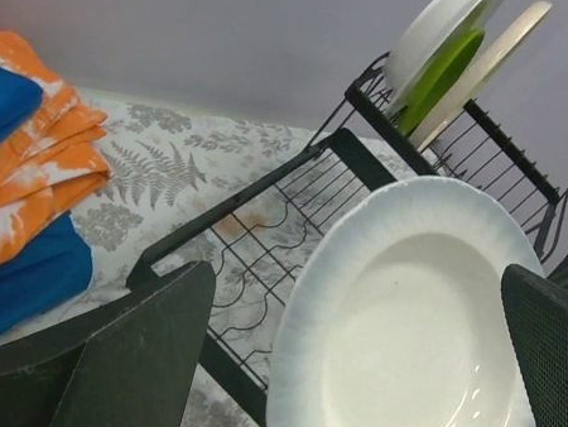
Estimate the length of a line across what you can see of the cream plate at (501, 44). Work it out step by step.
True span ≈ 17.5 cm
Edges: (414, 144), (545, 2)
Span in the image = √((545 − 414)² + (144 − 2)²) = 193 px
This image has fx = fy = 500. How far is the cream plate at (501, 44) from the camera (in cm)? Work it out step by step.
Distance from the camera = focal length × true span ÷ span in the image = 500 × 17.5 ÷ 193 = 45.3 cm
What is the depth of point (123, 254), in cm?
51.9
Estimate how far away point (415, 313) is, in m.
0.302
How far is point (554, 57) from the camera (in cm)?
88.1
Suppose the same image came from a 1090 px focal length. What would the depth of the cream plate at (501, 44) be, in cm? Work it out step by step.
Distance from the camera = focal length × true span ÷ span in the image = 1090 × 17.5 ÷ 193 = 98.8 cm
